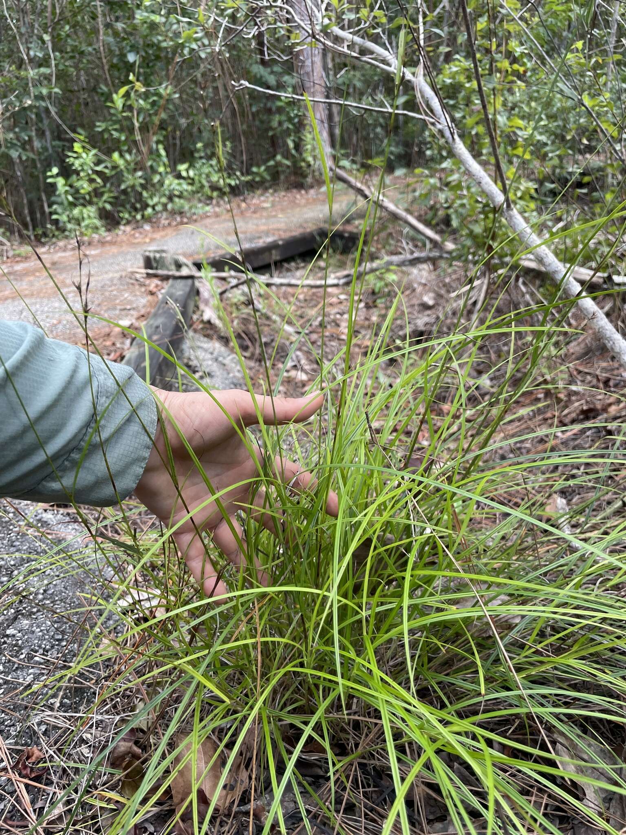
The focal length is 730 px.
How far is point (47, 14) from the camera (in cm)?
432.9
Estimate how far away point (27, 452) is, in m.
0.937
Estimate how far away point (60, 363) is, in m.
0.965
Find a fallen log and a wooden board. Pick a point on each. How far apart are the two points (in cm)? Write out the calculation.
Fallen log: pixel (333, 276), depth ≈ 311.6 cm
Wooden board: pixel (278, 250), depth ≈ 340.8 cm
Difference across the image ≈ 30.9 cm
Depth difference = 340.8 - 311.6 = 29.2 cm
Total distance = sqrt(difference across the image^2 + depth difference^2) = sqrt(30.9^2 + 29.2^2) = 42.5 cm
